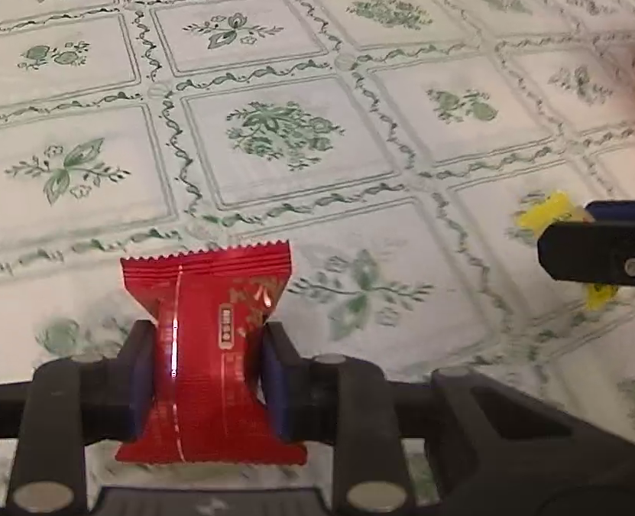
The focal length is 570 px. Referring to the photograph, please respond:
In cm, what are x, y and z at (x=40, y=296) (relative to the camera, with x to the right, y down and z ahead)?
(-10.0, 1.6, 19.0)

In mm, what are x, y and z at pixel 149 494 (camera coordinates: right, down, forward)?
(-19, 29, 62)

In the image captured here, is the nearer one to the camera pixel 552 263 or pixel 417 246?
pixel 552 263

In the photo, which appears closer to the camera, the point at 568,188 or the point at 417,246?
the point at 417,246

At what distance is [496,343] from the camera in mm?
209

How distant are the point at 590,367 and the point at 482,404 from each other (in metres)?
0.142

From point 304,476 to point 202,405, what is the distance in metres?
0.051

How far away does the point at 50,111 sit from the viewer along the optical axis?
0.244 meters

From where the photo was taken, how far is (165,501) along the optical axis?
0.202 ft

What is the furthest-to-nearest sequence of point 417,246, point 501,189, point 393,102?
point 393,102, point 501,189, point 417,246

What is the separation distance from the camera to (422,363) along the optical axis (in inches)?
7.88

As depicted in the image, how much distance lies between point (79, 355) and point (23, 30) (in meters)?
0.212

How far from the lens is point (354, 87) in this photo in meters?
0.286

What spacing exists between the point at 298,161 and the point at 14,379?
14.8 centimetres

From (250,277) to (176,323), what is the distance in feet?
0.085

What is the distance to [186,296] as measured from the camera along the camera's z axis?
148mm

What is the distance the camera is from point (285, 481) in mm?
165

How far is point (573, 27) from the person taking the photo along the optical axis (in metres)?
0.366

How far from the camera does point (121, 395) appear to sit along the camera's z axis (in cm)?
9.4

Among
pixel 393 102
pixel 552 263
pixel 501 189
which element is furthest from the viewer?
pixel 393 102

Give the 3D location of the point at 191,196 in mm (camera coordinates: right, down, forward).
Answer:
(-52, -25, 229)

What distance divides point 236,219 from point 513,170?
0.450 ft
